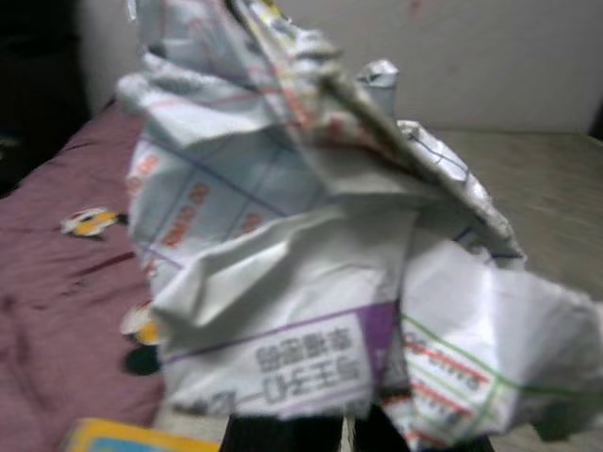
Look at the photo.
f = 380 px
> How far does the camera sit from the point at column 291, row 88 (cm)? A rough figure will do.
Approx. 7 cm
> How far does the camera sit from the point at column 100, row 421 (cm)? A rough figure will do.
Approx. 40 cm
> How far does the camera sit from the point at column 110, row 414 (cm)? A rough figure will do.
Approx. 42 cm
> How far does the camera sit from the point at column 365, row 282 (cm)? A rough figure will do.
Approx. 6 cm
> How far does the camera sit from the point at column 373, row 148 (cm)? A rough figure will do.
Approx. 7 cm
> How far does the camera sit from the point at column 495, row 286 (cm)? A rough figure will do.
Approx. 6 cm
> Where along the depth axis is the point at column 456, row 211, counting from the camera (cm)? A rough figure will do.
Approx. 7 cm
